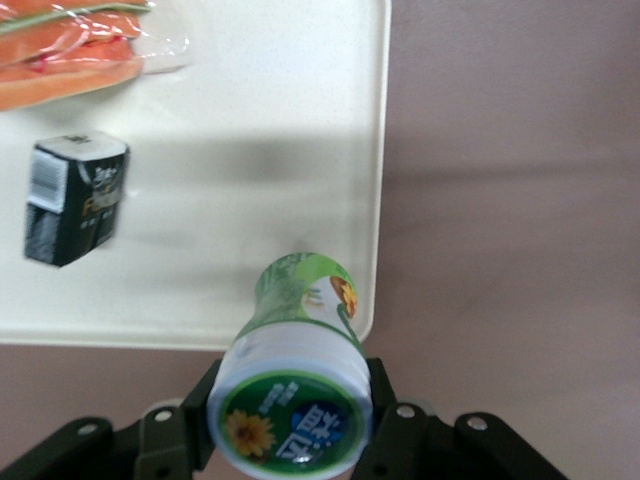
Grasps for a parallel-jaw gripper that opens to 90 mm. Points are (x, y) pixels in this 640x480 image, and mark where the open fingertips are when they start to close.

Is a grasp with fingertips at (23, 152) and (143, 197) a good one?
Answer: Yes

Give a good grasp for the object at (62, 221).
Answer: [[26, 187], [134, 212]]

